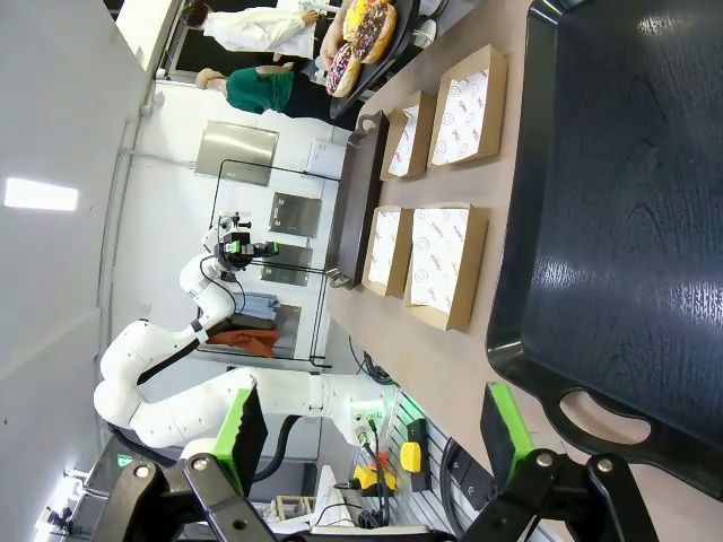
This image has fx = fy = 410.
[request] Let me know whether the black tray at pixel [621, 226] is farther from the camera than 10 centimeters.
[reply] Yep.
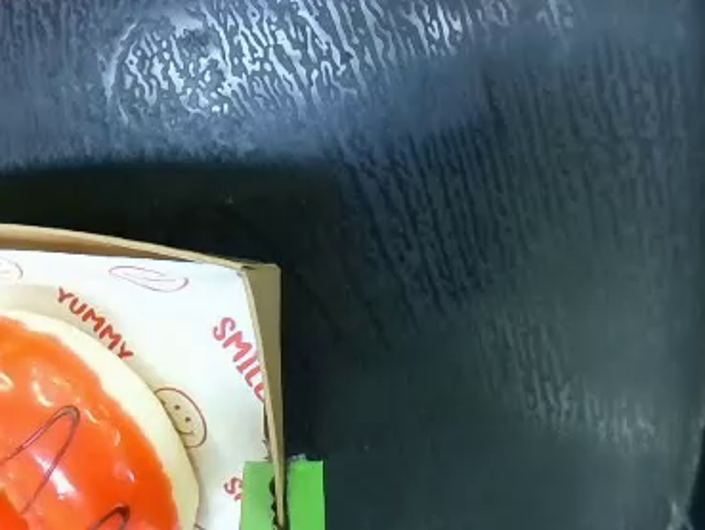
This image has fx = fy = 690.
[request] Let me know whether the black tray at pixel [516, 224] is farther from the camera than 30 centimeters.
[reply] Nope.
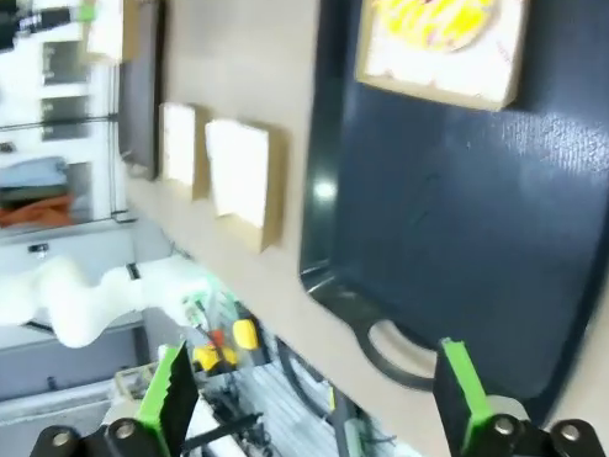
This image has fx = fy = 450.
[request] Let me know whether pixel [331, 455] is farther from the camera than 160 centimeters.
[reply] Nope.
